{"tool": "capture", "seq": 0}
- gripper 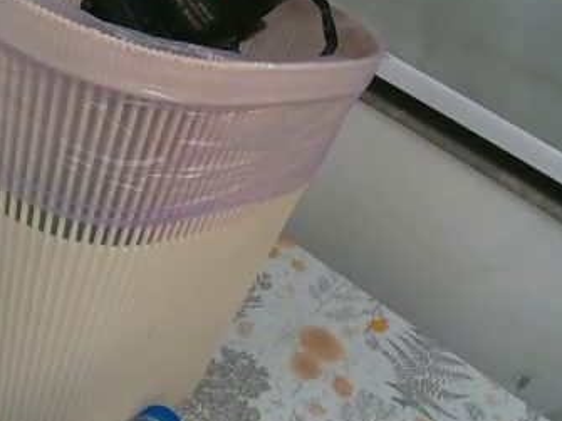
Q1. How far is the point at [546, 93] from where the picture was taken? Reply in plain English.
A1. The distance between the lens and the point at [546, 93] is 695 mm.

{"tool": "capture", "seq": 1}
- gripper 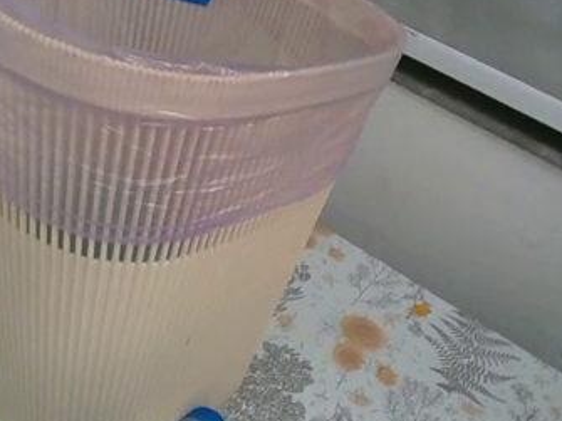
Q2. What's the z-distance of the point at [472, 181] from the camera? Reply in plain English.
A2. The camera sees the point at [472, 181] at a depth of 795 mm.

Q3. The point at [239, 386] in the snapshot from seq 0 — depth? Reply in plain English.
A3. The point at [239, 386] in the snapshot from seq 0 has a depth from the camera of 545 mm.

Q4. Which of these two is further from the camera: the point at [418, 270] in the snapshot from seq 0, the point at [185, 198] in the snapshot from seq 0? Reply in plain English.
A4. Depth comparison of the point at [418, 270] in the snapshot from seq 0 and the point at [185, 198] in the snapshot from seq 0: the farther is the point at [418, 270] in the snapshot from seq 0.

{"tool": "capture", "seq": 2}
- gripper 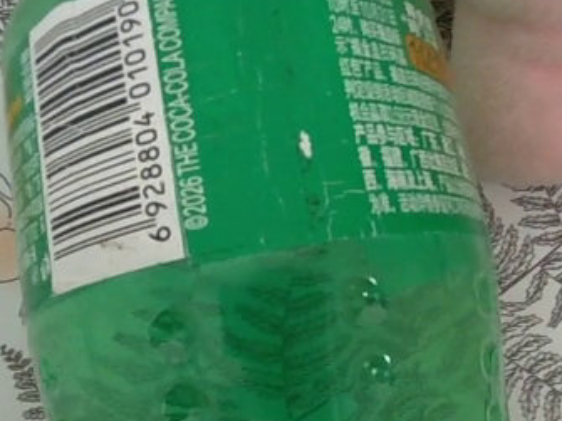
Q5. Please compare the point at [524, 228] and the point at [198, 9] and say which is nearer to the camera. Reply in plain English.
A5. Of the point at [524, 228] and the point at [198, 9], the one in front from the camera's view is the point at [198, 9].

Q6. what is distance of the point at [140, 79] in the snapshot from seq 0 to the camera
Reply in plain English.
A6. The point at [140, 79] in the snapshot from seq 0 appears at a camera distance of 267 mm.

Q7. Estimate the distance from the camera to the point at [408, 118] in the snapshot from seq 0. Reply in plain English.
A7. The range from the camera to the point at [408, 118] in the snapshot from seq 0 is 798 mm.

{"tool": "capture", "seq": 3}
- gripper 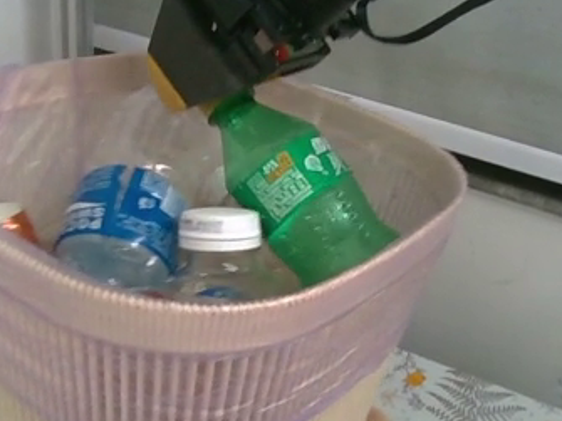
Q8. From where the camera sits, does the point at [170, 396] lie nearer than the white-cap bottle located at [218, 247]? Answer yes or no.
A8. yes

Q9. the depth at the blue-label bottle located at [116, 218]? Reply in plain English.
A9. From the viewpoint of this photo, the blue-label bottle located at [116, 218] is 336 mm away.

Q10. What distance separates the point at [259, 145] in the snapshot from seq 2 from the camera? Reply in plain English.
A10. Along the camera's viewing axis, the point at [259, 145] in the snapshot from seq 2 is 67 mm out.

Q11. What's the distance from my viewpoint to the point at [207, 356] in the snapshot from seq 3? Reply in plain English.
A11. From the lens, the point at [207, 356] in the snapshot from seq 3 is about 222 mm away.

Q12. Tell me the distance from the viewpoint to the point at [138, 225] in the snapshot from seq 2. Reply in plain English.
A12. The depth of the point at [138, 225] in the snapshot from seq 2 is 66 mm.

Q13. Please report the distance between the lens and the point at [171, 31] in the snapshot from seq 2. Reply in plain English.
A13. From where the picture was taken, the point at [171, 31] in the snapshot from seq 2 is about 70 mm away.

